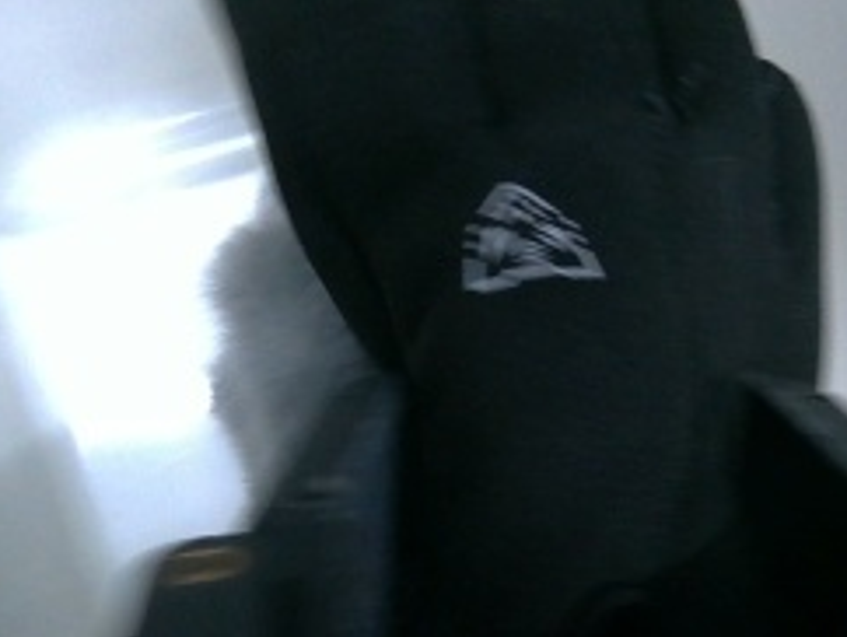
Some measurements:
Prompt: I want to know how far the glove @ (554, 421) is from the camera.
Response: 9.4 cm.

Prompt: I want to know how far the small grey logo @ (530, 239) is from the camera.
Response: 10.5 cm.

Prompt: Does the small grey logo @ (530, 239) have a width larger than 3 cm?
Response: No.

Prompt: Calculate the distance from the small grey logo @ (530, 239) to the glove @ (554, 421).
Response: 2.7 cm.

